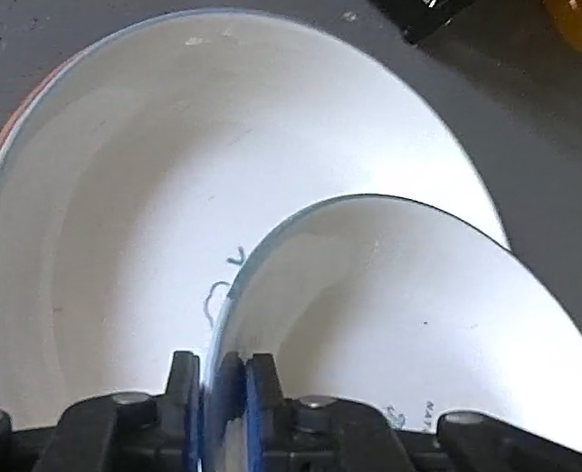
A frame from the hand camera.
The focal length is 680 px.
whats closer to the camera point (71, 80) or point (377, 97)
Use a full sentence.
Between point (377, 97) and point (71, 80), the nearer to the camera turns out to be point (71, 80).
What's nearer the camera in this picture, point (436, 165) or point (507, 438)? Use a full sentence.
Of point (436, 165) and point (507, 438), the camera is closer to point (507, 438).
Estimate the distance from the camera to point (72, 46). No need to be exact. Use a full sentence.
The estimated depth of point (72, 46) from the camera is 232 millimetres.
How far back from the lens is point (503, 125)? No need to be exact. Use a full sentence.
In this image, the depth of point (503, 125) is roughly 362 millimetres.
How far off is point (216, 389) from whoever took this picture? No need to be exact. Use a full sentence.
Point (216, 389) sits 133 millimetres from the camera.
